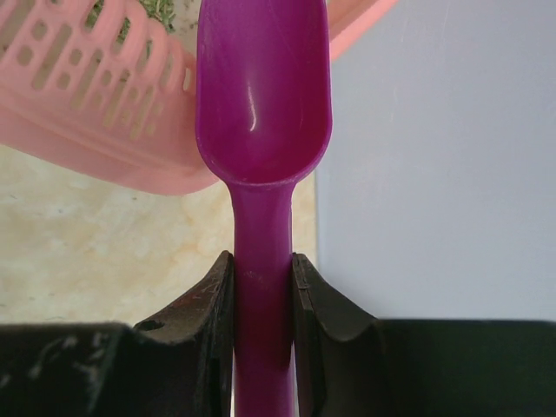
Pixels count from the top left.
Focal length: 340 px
how far is the surface at [490, 214] from the surface at [506, 118] in real life
In mm, please. Roughly is fine.
114

Which is farther out, the surface at [490, 214] or the surface at [182, 82]?
surface at [490, 214]

I need to know: is the surface at [431, 164] nearer the camera than the surface at [506, 118] is? True or false?
false

Camera distance of the surface at [296, 288]? In mm, please. Roughly is fine.
108

I want to know how far the surface at [272, 51] is from the camera. In mm, please. Roughly is fine.
148

Measure how far the surface at [304, 65] and the surface at [431, 164] are from each other. In mm, please. Roughly is fine.
291

What's the distance from my viewpoint to the surface at [304, 65]? In mm, please. Roughly is fine.
146

